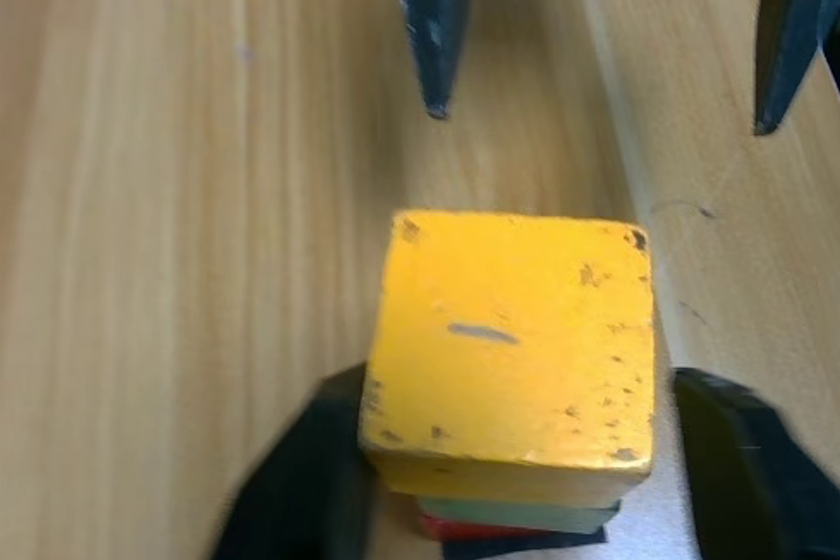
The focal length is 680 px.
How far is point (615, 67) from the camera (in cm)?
26.7
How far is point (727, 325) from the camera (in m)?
0.226
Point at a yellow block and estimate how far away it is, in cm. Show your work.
Location: (511, 389)
Endpoints: (502, 499), (520, 216)
Size in the image = sqrt((520 - 502)^2 + (499 - 216)^2) = 284 px
Physical size ≈ 4.3 cm
Distance from the camera = focal length * physical size / size in the image = 680 * 4.3 / 284 = 10.3 cm
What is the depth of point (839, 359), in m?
0.222
